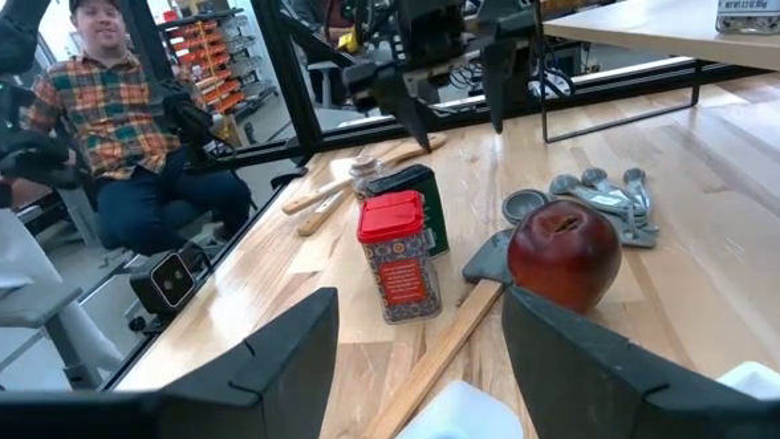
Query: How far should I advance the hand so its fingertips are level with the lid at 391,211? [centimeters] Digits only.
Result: 20.3
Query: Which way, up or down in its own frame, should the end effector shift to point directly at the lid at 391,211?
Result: down
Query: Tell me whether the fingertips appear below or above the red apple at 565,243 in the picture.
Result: below
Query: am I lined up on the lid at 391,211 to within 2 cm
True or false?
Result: false
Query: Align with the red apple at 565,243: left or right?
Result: right
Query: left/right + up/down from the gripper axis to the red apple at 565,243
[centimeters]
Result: right by 9.6; down by 3.5
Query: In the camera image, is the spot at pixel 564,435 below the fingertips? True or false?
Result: true
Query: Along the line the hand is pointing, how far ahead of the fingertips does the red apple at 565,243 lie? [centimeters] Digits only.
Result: 14.1
